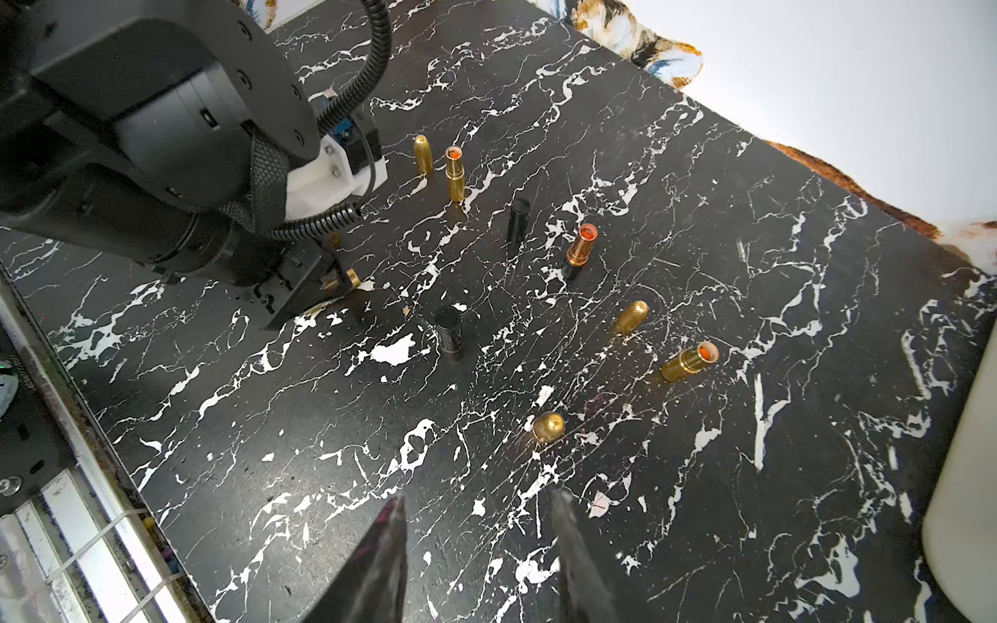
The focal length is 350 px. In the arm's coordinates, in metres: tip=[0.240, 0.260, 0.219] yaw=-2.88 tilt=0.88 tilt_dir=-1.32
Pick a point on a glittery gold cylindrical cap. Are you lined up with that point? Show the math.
Glittery gold cylindrical cap: at (631, 316)
Going straight down, the gripper lands at: (481, 492)
Gap right in the picture ~ 0.135 m
Gap up in the picture ~ 0.137 m
Picture right, in the arm's axes = (cos(yaw), sin(yaw)) = (cos(-2.88), sin(-2.88)) = (-0.966, -0.259)
Picture up, in the arm's axes = (-sin(yaw), cos(yaw)) = (0.259, -0.966)
Move = gap right * picture right + gap up * picture up = 0.135 * (-0.966, -0.259) + 0.137 * (0.259, -0.966) = (-0.095, -0.167) m
Goal = tip + move = (0.240, 0.260) + (-0.095, -0.167) = (0.145, 0.093) m
Length of the move = sqrt((-0.095)**2 + (-0.167)**2) = 0.192 m
Lined up (within 0.02 m)? 0.192 >= 0.02, so no
